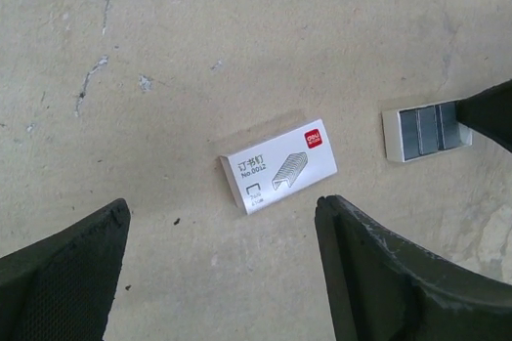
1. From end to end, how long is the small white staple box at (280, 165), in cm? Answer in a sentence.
Judging from the image, the small white staple box at (280, 165) is about 5.6 centimeters long.
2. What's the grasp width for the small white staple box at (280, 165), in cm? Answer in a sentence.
From the image, the width of the small white staple box at (280, 165) is estimated at 2.9 centimeters.
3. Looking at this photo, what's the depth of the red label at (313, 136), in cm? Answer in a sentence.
In camera coordinates, the red label at (313, 136) has a depth of 21.4 centimeters.
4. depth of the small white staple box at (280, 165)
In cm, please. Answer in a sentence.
The distance from the camera to the small white staple box at (280, 165) is 20.8 centimeters.
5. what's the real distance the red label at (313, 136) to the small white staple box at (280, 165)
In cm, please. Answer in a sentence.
The segment joining the red label at (313, 136) and the small white staple box at (280, 165) has a length of 2.3 centimeters.
